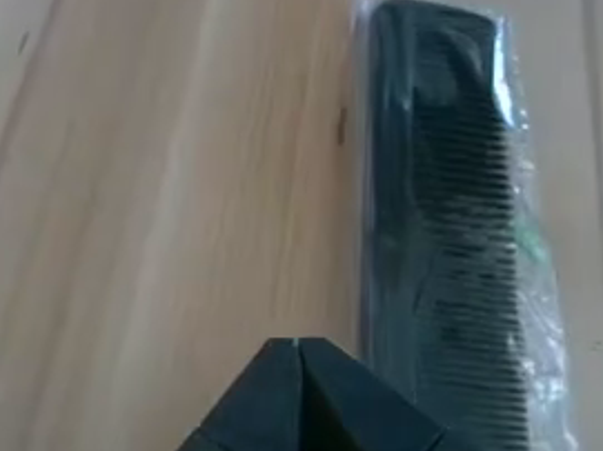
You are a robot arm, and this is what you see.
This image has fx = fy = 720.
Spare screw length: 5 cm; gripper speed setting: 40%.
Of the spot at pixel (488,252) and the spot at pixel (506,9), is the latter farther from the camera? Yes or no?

Yes.

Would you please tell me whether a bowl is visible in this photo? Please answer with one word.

No

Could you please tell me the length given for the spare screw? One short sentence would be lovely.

The spare screw's length is given as 5 cm.

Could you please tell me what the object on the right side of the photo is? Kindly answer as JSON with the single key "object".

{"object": "comb"}

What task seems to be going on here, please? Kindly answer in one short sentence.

The gripper seems to be reaching for the dark comb in clear plastic wrapping.

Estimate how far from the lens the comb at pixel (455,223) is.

I'd say 0.141 meters.

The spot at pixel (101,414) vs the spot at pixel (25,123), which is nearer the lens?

Going with the spot at pixel (101,414).

